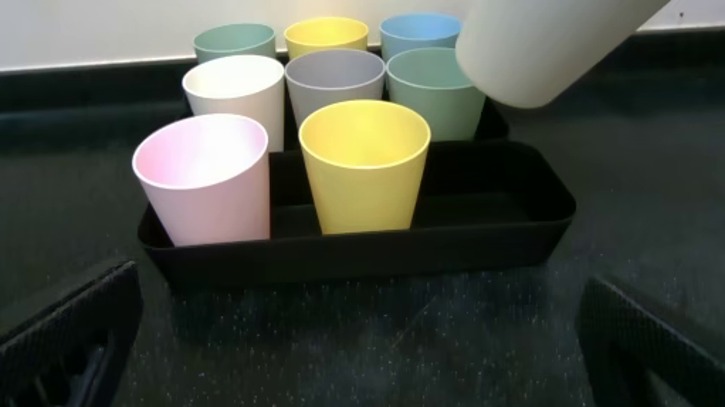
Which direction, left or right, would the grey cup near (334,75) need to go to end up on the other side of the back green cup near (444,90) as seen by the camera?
right
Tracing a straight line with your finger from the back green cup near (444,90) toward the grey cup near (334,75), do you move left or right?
left
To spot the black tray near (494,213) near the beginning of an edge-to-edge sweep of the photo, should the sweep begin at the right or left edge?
right
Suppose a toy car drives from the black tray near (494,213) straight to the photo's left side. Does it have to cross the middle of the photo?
yes
